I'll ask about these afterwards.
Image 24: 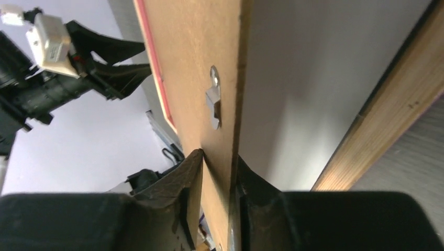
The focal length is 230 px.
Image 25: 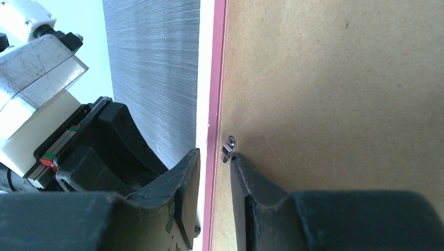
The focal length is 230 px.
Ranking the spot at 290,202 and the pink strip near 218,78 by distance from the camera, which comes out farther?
The pink strip near 218,78
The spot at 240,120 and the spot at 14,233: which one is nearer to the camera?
The spot at 14,233
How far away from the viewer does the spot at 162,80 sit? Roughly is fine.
25 centimeters
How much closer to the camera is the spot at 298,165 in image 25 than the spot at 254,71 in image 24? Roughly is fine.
7 centimeters
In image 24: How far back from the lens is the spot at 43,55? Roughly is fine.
26 centimeters
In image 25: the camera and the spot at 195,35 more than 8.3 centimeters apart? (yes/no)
Yes
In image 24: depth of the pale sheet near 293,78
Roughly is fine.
16 centimeters
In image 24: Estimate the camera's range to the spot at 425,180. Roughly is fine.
11 centimeters
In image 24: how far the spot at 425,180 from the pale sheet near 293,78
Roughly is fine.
9 centimeters
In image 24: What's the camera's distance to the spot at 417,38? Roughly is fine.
9 centimeters
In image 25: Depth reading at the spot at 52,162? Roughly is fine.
13 centimeters
